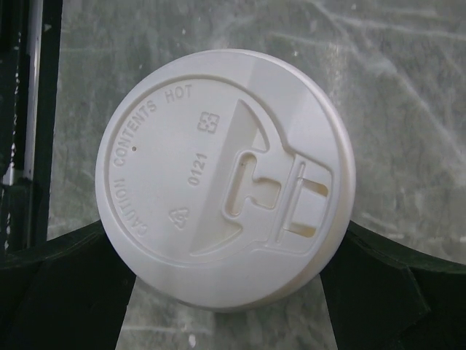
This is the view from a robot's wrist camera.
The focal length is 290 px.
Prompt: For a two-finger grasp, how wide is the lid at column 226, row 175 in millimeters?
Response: 82 mm

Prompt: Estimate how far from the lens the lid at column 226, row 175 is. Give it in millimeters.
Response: 87 mm

